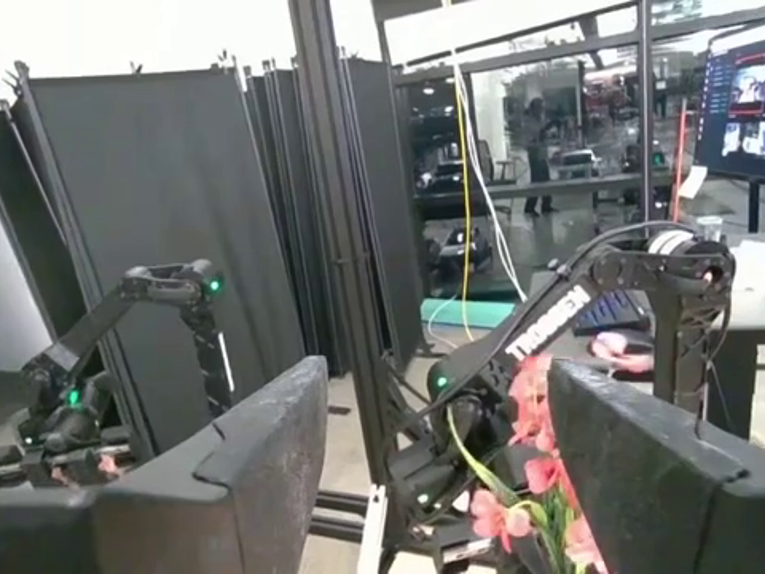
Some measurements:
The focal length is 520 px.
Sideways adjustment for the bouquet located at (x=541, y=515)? 109 mm to the right.
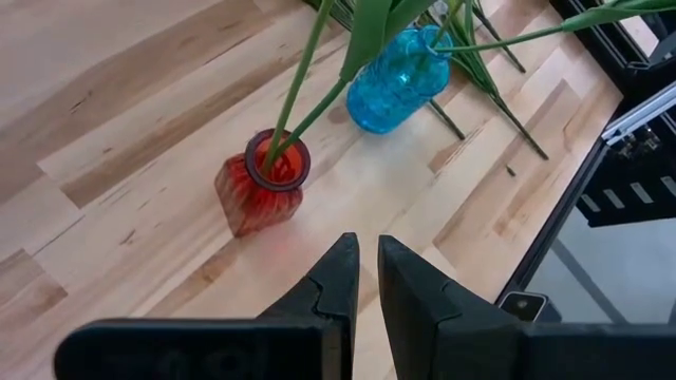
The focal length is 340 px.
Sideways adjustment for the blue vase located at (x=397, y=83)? 36 mm to the right.
